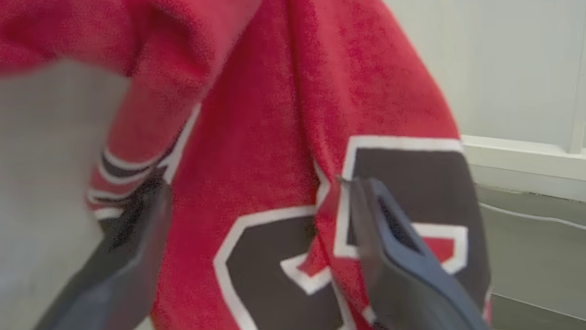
depth to the spot at pixel (512, 151):
748mm
true distance the spot at pixel (541, 200) to the spot at pixel (512, 151):
255mm
the spot at pixel (541, 200) distance to camera:
938mm
